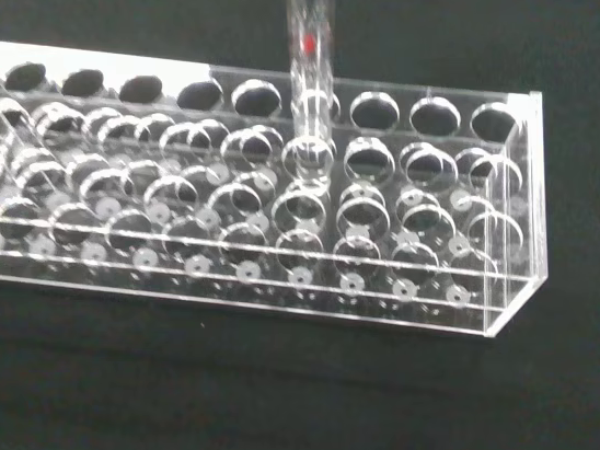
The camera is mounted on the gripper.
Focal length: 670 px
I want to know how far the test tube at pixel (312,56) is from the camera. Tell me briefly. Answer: About 25.1 cm from the camera.
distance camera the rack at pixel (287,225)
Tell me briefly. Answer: I'd say 30.9 cm.
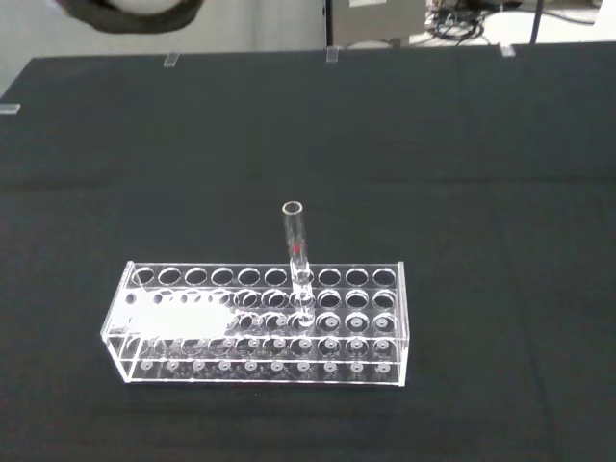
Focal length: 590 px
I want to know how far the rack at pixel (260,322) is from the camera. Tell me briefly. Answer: About 51.9 cm from the camera.
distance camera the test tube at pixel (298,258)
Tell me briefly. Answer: I'd say 50.7 cm.
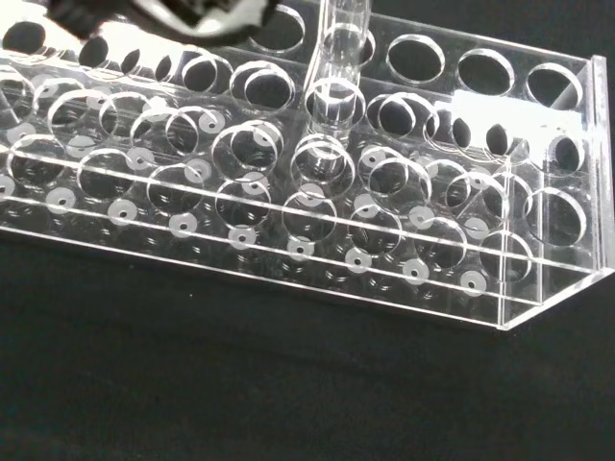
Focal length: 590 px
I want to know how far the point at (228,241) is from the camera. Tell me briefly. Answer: About 23.5 cm from the camera.
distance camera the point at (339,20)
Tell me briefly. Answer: I'd say 19.5 cm.
